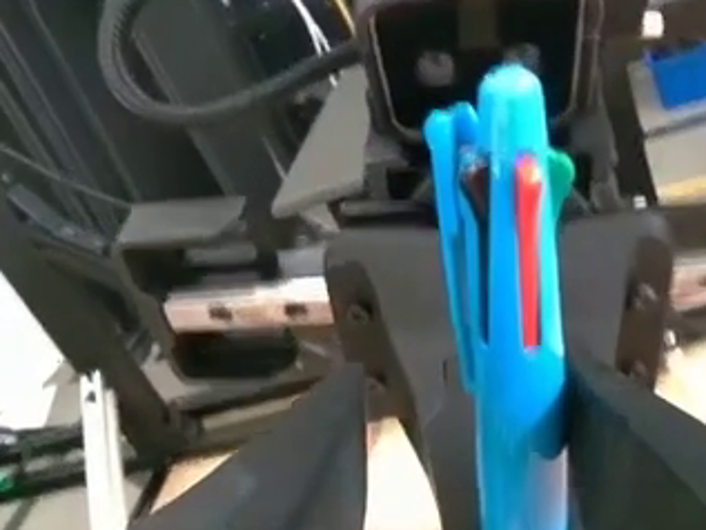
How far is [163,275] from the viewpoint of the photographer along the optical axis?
0.192m

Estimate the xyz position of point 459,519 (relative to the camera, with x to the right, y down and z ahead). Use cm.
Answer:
(1.9, 4.4, 12.3)

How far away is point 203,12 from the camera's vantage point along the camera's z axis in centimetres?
281.0

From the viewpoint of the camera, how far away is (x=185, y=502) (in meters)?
0.065

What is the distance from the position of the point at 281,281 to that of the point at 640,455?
12.2cm

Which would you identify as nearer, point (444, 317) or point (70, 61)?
point (444, 317)

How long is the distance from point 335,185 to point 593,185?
69.0 cm

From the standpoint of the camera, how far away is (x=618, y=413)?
8.1cm

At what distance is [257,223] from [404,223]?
0.040m

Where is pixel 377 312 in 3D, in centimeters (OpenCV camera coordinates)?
(0.6, 1.0, 15.4)

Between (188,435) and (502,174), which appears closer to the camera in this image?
(502,174)

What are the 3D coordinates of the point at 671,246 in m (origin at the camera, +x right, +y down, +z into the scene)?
(0.066, -0.004, 0.146)

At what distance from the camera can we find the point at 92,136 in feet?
8.412

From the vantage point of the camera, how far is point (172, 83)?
2470 mm

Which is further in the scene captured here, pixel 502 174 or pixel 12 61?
pixel 12 61

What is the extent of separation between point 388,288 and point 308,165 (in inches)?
32.16

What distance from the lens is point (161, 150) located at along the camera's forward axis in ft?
8.633

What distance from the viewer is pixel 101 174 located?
2.611 meters

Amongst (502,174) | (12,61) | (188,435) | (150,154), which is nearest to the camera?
(502,174)

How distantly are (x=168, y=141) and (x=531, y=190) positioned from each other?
266.5 centimetres

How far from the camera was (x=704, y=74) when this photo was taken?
2.733m

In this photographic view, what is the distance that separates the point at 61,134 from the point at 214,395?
2.130 m

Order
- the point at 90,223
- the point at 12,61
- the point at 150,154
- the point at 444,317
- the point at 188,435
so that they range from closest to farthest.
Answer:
the point at 444,317
the point at 90,223
the point at 188,435
the point at 12,61
the point at 150,154
